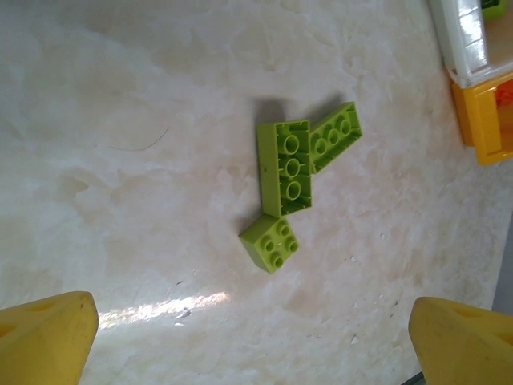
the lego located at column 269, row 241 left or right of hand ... Right.
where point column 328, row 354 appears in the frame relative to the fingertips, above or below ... Below.
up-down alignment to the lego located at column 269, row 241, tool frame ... Down by 2.0 inches.
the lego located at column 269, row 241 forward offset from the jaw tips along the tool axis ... 4.3 inches.
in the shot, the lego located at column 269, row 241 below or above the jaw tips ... Above.
